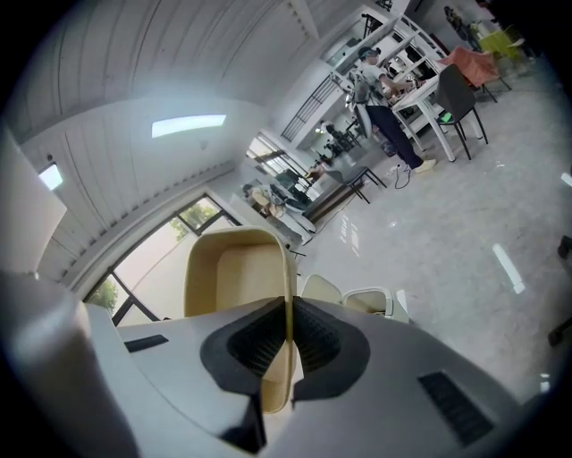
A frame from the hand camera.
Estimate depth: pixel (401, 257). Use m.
about 0.832 metres
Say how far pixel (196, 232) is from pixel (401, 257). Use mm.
about 3169 millimetres
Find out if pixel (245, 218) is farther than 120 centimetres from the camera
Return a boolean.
true
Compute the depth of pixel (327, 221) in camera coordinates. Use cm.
about 258.4 centimetres
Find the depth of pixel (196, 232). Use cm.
about 243.0 centimetres
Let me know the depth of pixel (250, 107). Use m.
about 2.085 metres
